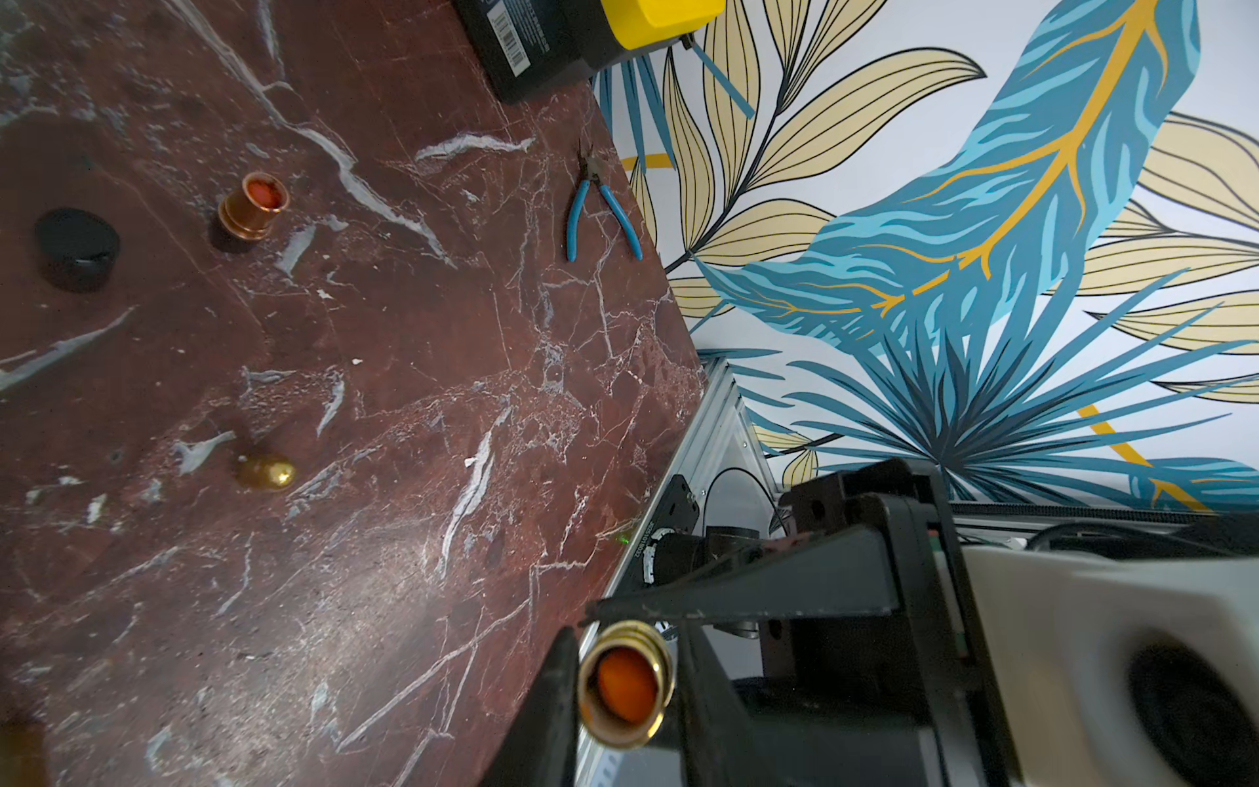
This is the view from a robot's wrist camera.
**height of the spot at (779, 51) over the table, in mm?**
~178 millimeters

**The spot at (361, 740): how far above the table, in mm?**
~0 millimeters

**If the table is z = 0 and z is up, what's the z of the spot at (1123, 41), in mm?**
~415 millimeters

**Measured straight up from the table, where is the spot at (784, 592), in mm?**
~260 millimeters

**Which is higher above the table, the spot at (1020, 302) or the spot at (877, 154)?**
The spot at (1020, 302)

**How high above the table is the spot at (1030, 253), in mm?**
~361 millimeters

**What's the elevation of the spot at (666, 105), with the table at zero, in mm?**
~46 millimeters

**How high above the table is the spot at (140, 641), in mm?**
~0 millimeters

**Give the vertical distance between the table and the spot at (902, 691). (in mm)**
~283 millimeters

